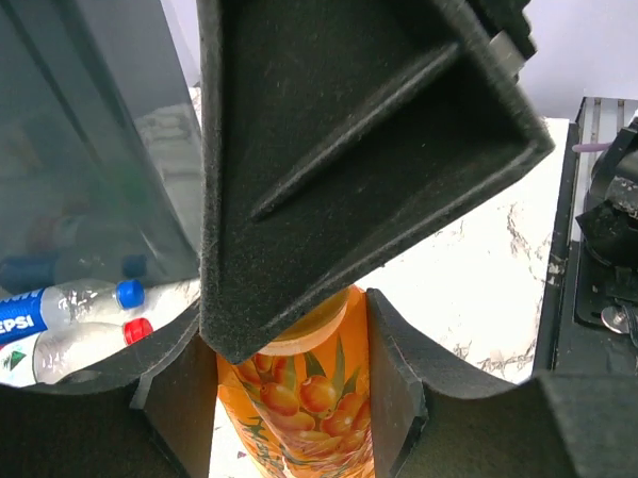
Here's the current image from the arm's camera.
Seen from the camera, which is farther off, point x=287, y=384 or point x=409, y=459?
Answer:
point x=287, y=384
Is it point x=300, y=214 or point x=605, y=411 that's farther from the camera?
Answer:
point x=300, y=214
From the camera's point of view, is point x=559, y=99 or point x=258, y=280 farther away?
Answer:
point x=559, y=99
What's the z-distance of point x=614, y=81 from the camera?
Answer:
59.7 centimeters
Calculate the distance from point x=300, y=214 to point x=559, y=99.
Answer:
70.4 centimeters
